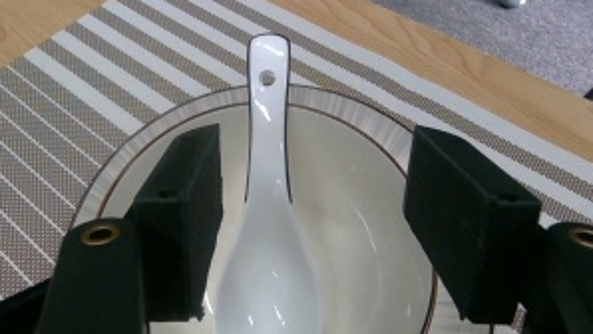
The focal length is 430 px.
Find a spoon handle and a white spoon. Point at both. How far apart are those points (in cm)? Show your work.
Spoon handle: pixel (265, 116), depth ≈ 17.1 cm
White spoon: pixel (267, 315), depth ≈ 17.3 cm
Difference in the image plane ≈ 8.0 cm
Depth difference = 17.3 - 17.1 = 0.2 cm
Total distance = √(difference in the image plane² + depth difference²) = √(8.0² + 0.2²) = 8.0 cm
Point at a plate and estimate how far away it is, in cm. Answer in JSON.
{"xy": [355, 156], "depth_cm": 17.2}
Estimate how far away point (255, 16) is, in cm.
31.9
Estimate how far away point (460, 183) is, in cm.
8.0
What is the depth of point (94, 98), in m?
0.27
